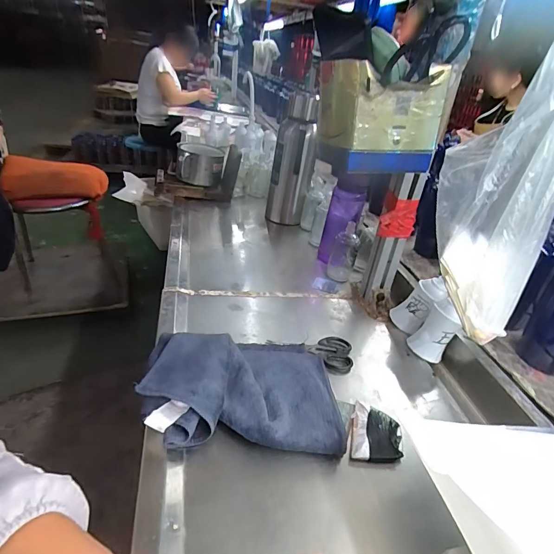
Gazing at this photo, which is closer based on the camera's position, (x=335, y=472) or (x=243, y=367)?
(x=335, y=472)

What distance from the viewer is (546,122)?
342mm

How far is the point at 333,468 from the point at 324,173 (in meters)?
1.20

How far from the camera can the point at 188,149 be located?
1.04m

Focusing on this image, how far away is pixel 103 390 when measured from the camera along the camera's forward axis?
1152 millimetres

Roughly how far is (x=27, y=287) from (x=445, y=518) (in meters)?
1.62

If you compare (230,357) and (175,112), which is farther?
(175,112)

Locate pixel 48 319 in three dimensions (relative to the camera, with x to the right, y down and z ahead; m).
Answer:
(-0.908, 0.169, 1.475)

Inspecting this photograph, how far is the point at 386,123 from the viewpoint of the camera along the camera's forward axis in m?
0.51

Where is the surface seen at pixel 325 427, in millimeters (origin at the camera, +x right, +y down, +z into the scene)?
(57, 175, 430)

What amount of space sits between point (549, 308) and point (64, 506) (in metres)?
0.66

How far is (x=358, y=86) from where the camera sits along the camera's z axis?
0.48m

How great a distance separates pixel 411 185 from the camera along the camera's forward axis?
0.60m

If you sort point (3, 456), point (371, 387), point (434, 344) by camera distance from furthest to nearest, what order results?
1. point (434, 344)
2. point (371, 387)
3. point (3, 456)

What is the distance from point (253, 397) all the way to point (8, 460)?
239 millimetres

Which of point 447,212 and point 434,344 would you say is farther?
point 434,344

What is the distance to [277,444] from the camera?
403 millimetres

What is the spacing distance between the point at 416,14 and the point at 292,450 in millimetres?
588

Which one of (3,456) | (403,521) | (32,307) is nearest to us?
(3,456)

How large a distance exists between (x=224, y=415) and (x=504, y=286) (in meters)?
0.33

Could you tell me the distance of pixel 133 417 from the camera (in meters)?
1.03

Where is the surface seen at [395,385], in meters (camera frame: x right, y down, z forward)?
(0.178, 0.163, 0.556)

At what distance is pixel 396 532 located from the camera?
364mm
